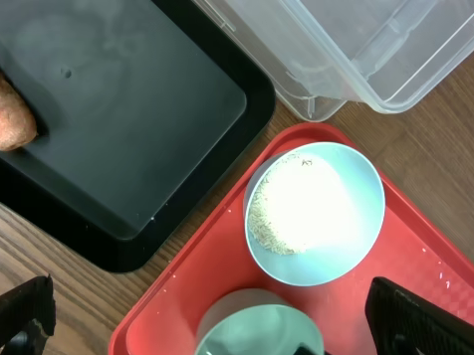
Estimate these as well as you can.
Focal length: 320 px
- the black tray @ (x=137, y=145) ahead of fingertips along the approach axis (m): 0.176
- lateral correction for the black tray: left
